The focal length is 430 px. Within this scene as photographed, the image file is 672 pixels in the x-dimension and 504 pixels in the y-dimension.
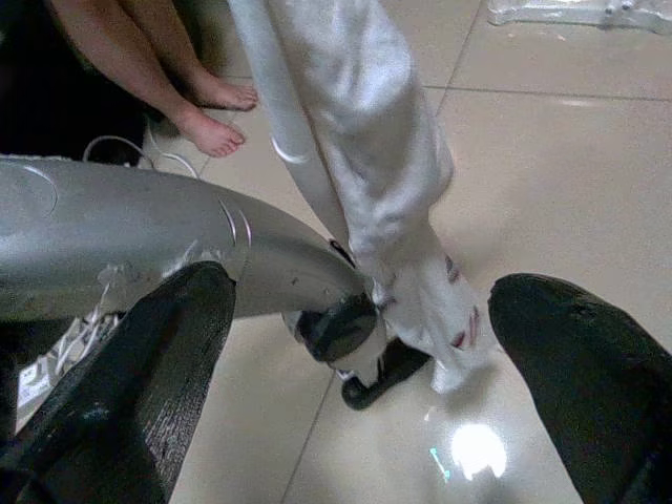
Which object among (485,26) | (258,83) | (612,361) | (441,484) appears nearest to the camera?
(612,361)

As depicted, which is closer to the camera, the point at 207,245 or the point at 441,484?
the point at 207,245

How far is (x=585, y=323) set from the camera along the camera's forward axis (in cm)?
7.2

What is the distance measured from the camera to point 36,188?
0.202 meters

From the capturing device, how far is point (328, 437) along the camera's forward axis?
2.311 feet

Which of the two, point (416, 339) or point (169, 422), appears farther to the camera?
point (416, 339)

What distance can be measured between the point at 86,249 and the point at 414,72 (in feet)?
0.592

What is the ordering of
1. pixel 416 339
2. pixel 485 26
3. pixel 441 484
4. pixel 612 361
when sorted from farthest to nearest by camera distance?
1. pixel 485 26
2. pixel 441 484
3. pixel 416 339
4. pixel 612 361

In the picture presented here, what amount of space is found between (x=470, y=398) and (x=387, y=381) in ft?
0.425

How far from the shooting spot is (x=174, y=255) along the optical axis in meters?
0.243

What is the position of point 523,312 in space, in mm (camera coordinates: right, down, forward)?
(40, 14, 91)

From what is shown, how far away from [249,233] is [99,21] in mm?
939

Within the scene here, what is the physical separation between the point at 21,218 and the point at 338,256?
0.255m

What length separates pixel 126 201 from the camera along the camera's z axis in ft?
0.756

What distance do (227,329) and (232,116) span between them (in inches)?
48.97

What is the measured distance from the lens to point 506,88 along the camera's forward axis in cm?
88.3

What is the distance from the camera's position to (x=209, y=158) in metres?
1.217

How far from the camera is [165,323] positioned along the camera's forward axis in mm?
72

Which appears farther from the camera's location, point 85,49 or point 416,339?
point 85,49

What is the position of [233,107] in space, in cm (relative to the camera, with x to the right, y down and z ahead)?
(-29.2, -39.9, 122.5)

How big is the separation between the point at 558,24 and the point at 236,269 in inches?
38.00

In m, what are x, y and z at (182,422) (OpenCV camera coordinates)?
(-0.027, 0.031, 0.076)

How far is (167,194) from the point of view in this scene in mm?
252
